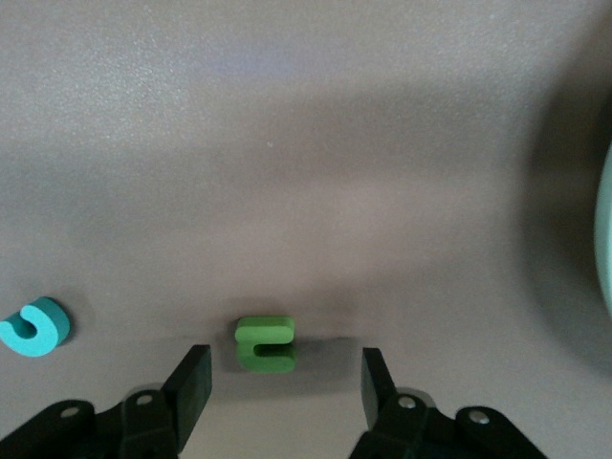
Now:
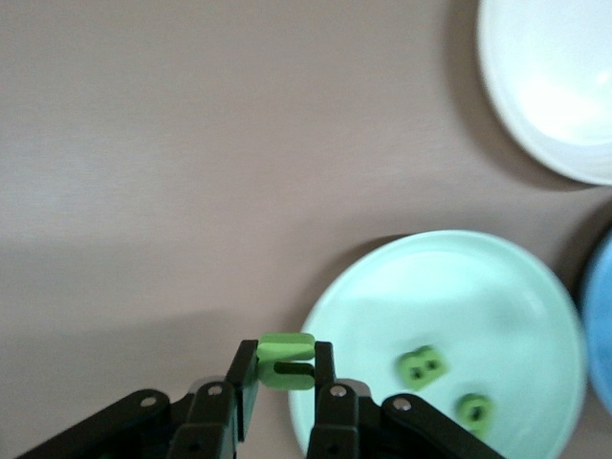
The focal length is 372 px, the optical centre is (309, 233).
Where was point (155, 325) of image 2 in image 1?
[281, 100]
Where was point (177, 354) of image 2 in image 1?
[322, 156]
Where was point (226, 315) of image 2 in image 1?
[414, 75]
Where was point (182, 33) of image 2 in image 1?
out of view
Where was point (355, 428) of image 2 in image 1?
on the gripper
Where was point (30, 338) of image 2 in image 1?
[65, 130]
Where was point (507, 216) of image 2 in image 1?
out of view
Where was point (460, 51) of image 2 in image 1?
out of view
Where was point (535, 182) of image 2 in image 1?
out of view
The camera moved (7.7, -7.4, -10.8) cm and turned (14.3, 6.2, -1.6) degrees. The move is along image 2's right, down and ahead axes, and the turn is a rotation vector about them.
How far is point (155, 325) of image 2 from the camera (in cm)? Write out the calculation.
Match in image 1: (281, 100)
Lens distortion: small
With the camera's turn undone = (281, 100) rotated by (-14.3, -6.2, 1.6) degrees = (245, 196)
Parallax in y = 196 - 325 = -129 px
Pixels from centre = 196 - 233 = -37 px
Depth = (focal length · move down - pixels from centre · move ahead) / parallax = (372 · (-7.4) - (-37) · (-10.8)) / (-129) = (-2752.8 - 399.6) / (-129) = -3152.4 / (-129) = 24.4 cm
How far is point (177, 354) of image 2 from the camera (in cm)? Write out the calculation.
Match in image 1: (322, 156)
Lens distortion: small
With the camera's turn undone = (322, 156) rotated by (-14.3, -6.2, 1.6) degrees = (282, 250)
Parallax in x = 282 - 177 = 105 px
Pixels from centre = 282 - 309 = -27 px
Depth = (focal length · move right - pixels from centre · move ahead) / parallax = (372 · 7.7 - (-27) · (-10.8)) / 105 = (2864.4 - 291.6) / 105 = 2572.8 / 105 = 24.5 cm
